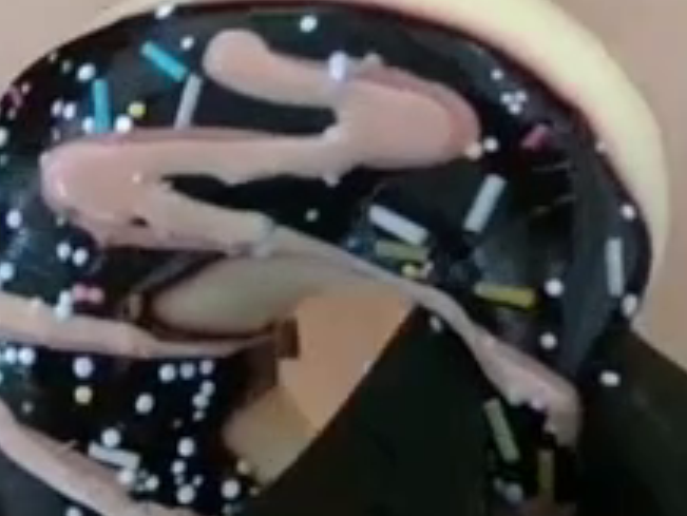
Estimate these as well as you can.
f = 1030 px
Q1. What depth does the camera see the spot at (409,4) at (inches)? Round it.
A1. 3in.

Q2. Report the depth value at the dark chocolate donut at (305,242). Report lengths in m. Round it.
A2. 0.09m.

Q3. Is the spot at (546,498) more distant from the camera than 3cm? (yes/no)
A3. Yes.

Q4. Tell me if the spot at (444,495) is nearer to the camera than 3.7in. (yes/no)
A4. Yes.

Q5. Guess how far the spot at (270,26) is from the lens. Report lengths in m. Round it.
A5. 0.09m.

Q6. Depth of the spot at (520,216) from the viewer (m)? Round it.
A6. 0.09m.

